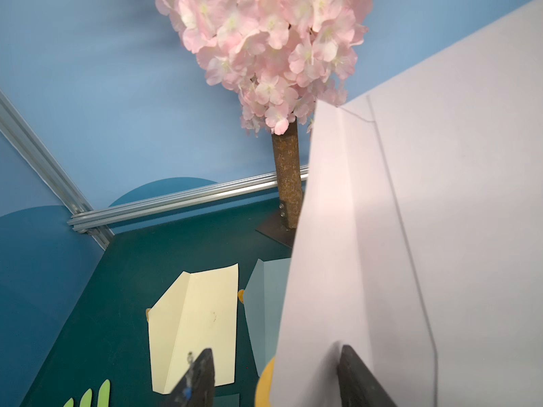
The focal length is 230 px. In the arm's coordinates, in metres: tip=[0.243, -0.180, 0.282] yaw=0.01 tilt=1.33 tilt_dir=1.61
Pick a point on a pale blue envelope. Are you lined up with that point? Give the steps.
Pale blue envelope: pixel (265, 303)
Where the gripper would land if lowered straight down: below the image
Offset right in the image: about -0.056 m
Offset up in the image: about 0.190 m
Image right, in the arm's axes = (cos(yaw), sin(yaw)) = (cos(0.01), sin(0.01)) = (1.000, 0.010)
Image up, in the arm's axes = (-sin(yaw), cos(yaw)) = (-0.010, 1.000)
Move = offset right * image right + offset up * image up = -0.056 * (1.000, 0.010) + 0.190 * (-0.010, 1.000) = (-0.058, 0.189) m
Goal = tip + move = (0.243, -0.180) + (-0.058, 0.189) = (0.185, 0.009) m
Length of the move = sqrt((-0.058)^2 + 0.189^2) = 0.198 m
Lined up (within 0.02 m)? 0.198 >= 0.02, so no
